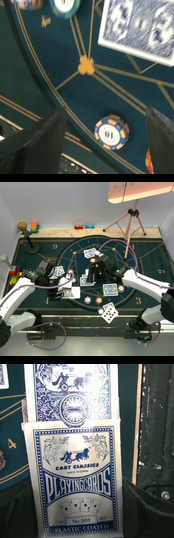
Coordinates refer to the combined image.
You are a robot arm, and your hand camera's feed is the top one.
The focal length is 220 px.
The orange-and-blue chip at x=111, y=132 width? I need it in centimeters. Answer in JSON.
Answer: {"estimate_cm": 4.1}
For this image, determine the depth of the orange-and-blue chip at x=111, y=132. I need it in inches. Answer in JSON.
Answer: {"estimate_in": 10.2}
